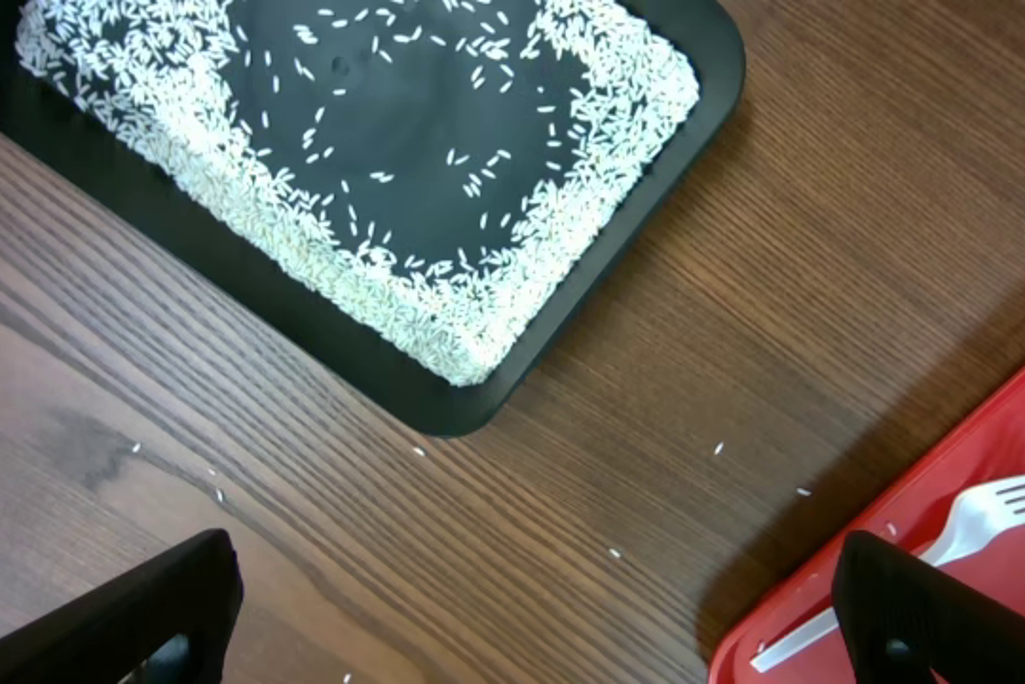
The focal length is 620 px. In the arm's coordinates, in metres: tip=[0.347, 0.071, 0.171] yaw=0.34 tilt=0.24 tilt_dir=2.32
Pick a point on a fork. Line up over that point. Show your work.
Fork: at (1003, 504)
Where the gripper would land: (580, 325)
Gap right in the image ≈ 0.186 m
Gap up in the image ≈ -0.073 m
Image right, in the arm's axes = (cos(yaw), sin(yaw)) = (cos(0.34), sin(0.34)) = (0.943, 0.333)
Image up, in the arm's axes = (-sin(yaw), cos(yaw)) = (-0.333, 0.943)
Move = gap right × image right + gap up × image up = 0.186 × (0.943, 0.333) + (-0.073) × (-0.333, 0.943) = (0.200, -0.007) m
Goal = tip + move = (0.347, 0.071) + (0.200, -0.007) = (0.547, 0.064) m
Distance to move = √(0.200² + (-0.007)²) = 0.200 m
Lined up before the move (within 0.02 m)? 0.200 ≥ 0.02, so no
